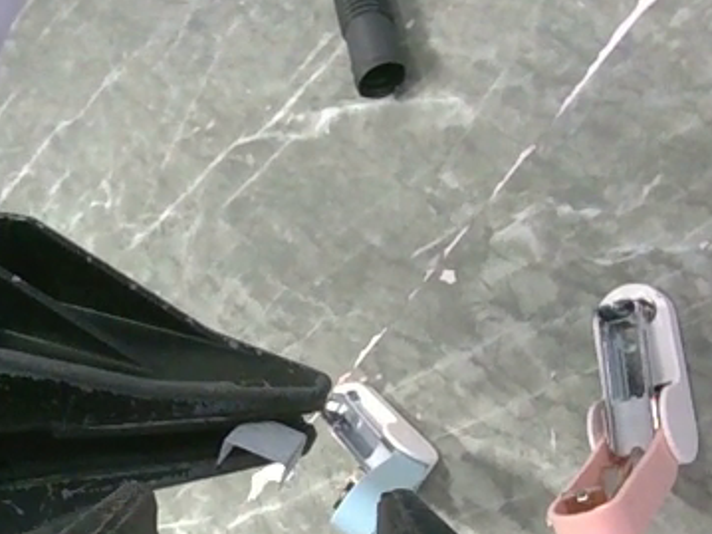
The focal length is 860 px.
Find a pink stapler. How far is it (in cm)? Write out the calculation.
Pixel: (643, 421)
Edges: (588, 419), (696, 444)
Apparent size = sqrt((696 - 588)^2 + (444 - 419)^2) = 111 px
Actual size: about 3.7 cm
Distance from the camera = focal length * actual size / apparent size = 860 * 3.7 / 111 = 28.7 cm
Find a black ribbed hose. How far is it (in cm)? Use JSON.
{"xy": [379, 78], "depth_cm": 39.5}
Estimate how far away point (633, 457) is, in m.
0.278
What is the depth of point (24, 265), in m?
0.186
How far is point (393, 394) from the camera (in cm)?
38.2
